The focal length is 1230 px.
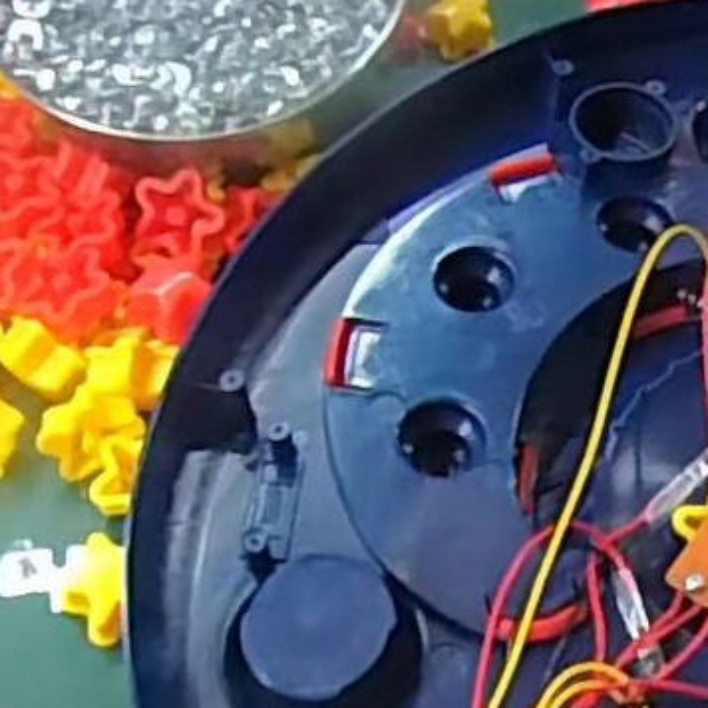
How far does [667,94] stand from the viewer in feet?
1.17

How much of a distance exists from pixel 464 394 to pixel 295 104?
0.321ft

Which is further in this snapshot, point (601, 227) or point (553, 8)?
point (553, 8)

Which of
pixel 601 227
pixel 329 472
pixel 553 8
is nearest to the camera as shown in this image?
pixel 329 472

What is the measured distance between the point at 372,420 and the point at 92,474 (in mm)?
79

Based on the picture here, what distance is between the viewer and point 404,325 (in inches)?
12.61

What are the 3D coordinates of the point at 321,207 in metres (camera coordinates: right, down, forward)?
(-0.009, -0.040, 0.334)

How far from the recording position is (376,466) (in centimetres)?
30.1

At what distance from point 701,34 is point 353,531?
7.23 inches

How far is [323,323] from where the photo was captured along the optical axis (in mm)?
325

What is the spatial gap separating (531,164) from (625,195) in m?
0.03

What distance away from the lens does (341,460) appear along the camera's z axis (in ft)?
0.99

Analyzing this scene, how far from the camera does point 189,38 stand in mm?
367

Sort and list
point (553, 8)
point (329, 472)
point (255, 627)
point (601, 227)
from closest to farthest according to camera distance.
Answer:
point (255, 627) → point (329, 472) → point (601, 227) → point (553, 8)

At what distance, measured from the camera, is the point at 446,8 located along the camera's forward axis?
1.382 ft

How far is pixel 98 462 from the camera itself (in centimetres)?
32.9

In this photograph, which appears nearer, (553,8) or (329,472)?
(329,472)

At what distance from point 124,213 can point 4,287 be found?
4.2cm

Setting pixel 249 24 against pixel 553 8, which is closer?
pixel 249 24

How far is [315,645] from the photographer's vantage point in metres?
0.26

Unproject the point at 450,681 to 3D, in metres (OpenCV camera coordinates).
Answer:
(0.021, 0.071, 0.273)

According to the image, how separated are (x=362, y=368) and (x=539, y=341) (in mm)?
47

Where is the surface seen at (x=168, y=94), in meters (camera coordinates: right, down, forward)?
(-0.052, -0.073, 0.346)
